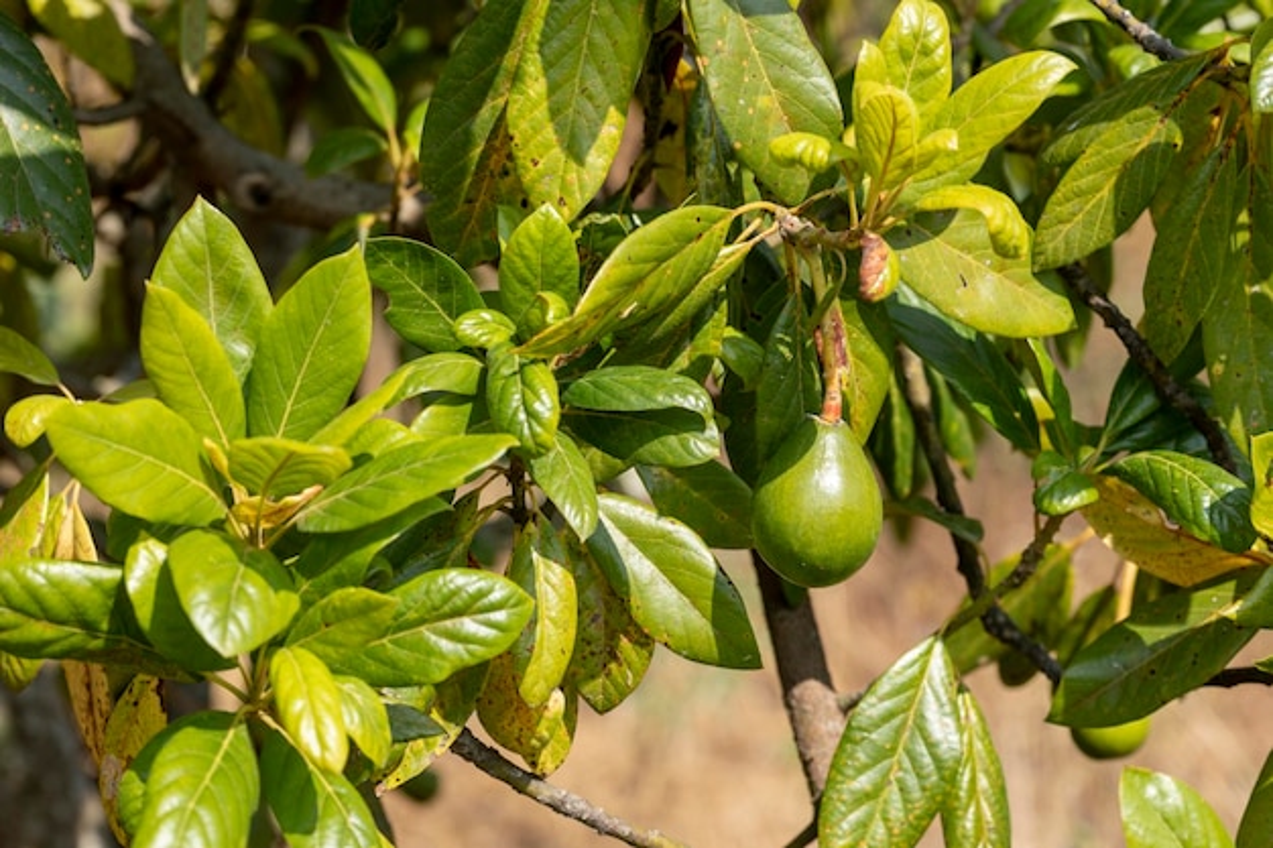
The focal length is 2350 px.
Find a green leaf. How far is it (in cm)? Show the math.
Position in the image: (415, 627)
Opposite edges: (289, 643), (531, 609)
Span in pixels = √((531 - 289)² + (643 - 609)²) = 244 px
Actual span ≈ 11.0 cm
Distance = focal length × actual span / span in pixels = 2350 × 11.0 / 244 = 105.9 cm
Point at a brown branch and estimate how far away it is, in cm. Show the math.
Position in the image: (966, 548)
Opposite edges: (901, 352), (1052, 682)
Span in pixels = √((1052 - 901)² + (682 - 352)²) = 363 px
Actual span ≈ 23.8 cm
Distance = focal length × actual span / span in pixels = 2350 × 23.8 / 363 = 154.1 cm
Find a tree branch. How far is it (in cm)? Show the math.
Position in the image: (802, 678)
Opposite edges: (755, 552), (820, 796)
Span in pixels = √((820 - 755)² + (796 - 552)²) = 253 px
Actual span ≈ 16.3 cm
Distance = focal length × actual span / span in pixels = 2350 × 16.3 / 253 = 151.4 cm
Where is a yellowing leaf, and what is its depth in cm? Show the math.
Position in the image: (1158, 537)
Opposite edges: (1090, 505), (1271, 564)
Span in pixels = √((1271 - 1090)² + (564 - 505)²) = 190 px
Actual span ≈ 10.6 cm
Distance = focal length × actual span / span in pixels = 2350 × 10.6 / 190 = 131.1 cm
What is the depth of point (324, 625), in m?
1.047
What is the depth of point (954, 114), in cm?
115.2
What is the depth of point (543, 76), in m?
1.210
